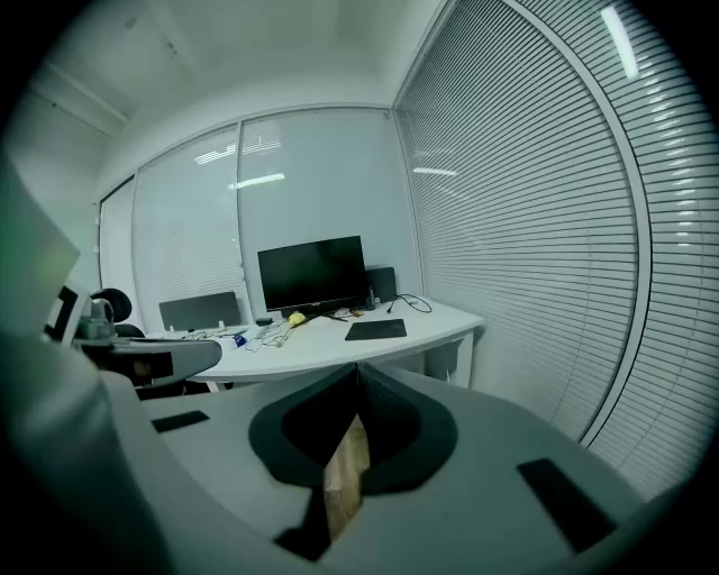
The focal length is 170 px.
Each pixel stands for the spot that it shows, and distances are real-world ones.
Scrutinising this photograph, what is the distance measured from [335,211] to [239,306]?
3.014 ft

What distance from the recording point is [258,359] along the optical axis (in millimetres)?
574

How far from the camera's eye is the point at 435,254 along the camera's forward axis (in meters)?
1.08

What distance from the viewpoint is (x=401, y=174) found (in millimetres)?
1163

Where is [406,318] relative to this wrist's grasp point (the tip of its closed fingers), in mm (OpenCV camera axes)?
(244, 121, 751)

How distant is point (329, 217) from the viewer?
1094 millimetres

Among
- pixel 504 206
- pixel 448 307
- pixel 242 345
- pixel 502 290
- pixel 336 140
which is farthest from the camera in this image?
pixel 336 140

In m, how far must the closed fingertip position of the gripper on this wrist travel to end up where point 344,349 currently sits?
0.55

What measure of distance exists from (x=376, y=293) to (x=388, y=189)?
778 millimetres

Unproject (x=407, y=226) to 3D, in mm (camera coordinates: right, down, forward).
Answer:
(347, -440, 1203)

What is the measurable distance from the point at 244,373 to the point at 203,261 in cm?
94.1

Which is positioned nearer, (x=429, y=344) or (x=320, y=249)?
(x=429, y=344)

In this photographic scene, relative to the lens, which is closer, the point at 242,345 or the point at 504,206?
the point at 504,206

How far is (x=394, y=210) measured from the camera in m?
1.18

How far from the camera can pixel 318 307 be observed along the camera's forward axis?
1.02 metres

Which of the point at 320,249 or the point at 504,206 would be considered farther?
the point at 320,249

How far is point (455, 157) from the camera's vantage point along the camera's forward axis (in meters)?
0.70

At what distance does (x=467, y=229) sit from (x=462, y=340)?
552 mm

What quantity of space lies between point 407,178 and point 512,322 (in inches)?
46.81

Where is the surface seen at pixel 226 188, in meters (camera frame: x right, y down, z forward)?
(-0.954, -0.690, 0.918)

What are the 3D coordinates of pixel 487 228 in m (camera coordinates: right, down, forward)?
(0.574, -0.257, 0.645)

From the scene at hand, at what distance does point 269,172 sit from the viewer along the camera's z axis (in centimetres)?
98.1

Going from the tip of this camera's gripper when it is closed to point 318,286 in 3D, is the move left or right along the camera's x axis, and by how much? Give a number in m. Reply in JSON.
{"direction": "left", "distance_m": 0.230}

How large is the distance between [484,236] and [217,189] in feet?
5.54

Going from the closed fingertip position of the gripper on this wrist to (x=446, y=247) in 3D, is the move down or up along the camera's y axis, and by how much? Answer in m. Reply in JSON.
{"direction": "up", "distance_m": 0.281}

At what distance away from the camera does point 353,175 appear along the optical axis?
109.6cm

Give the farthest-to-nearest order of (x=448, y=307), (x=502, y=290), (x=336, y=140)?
1. (x=336, y=140)
2. (x=448, y=307)
3. (x=502, y=290)
